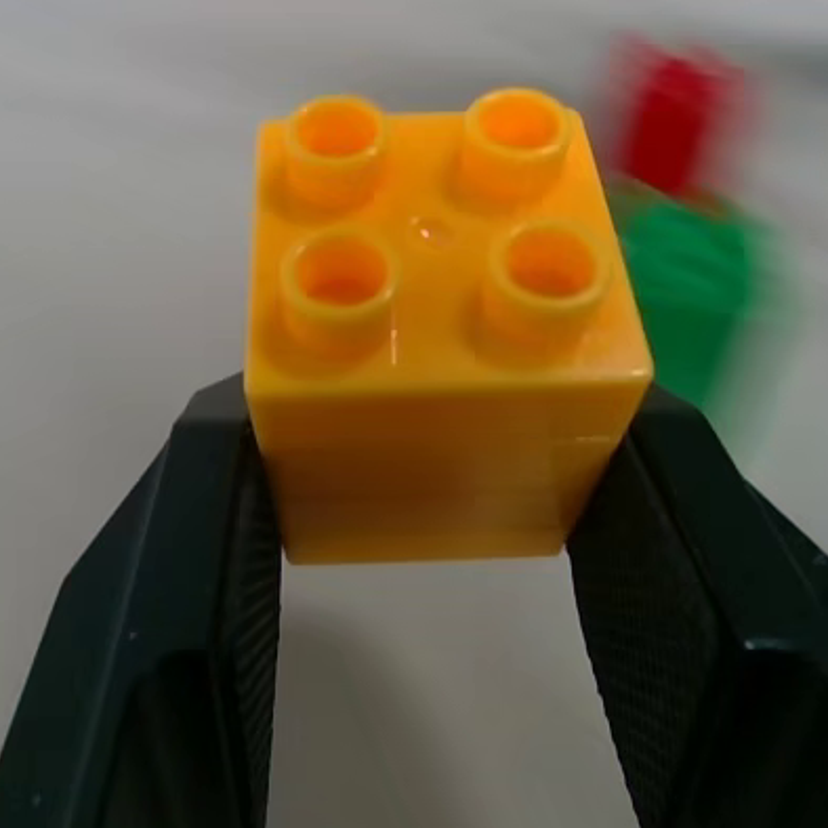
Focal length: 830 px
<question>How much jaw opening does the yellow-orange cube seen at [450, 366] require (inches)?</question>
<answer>1.3 inches</answer>
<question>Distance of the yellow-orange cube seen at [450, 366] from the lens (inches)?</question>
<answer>2.7 inches</answer>
